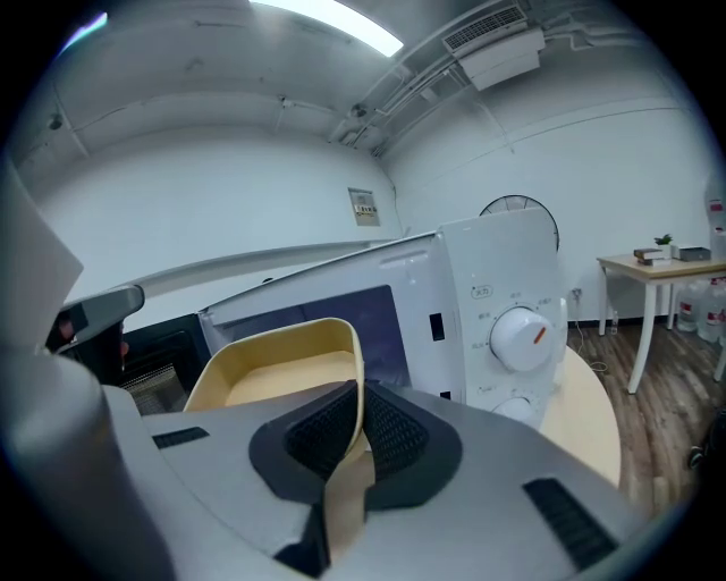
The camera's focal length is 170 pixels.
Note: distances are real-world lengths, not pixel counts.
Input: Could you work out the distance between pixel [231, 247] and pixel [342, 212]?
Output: Roughly 128.2 centimeters in a straight line.
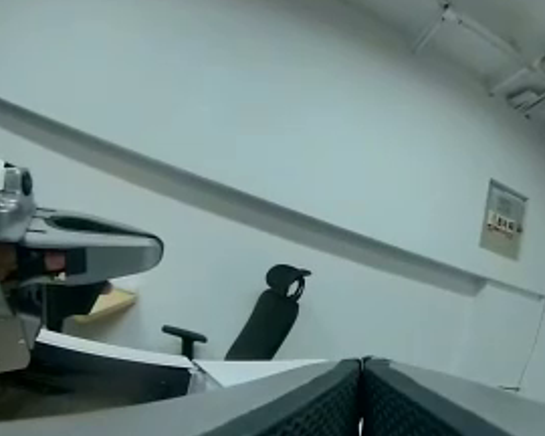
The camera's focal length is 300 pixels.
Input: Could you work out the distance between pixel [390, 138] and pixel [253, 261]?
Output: Roughly 115.9 centimeters in a straight line.
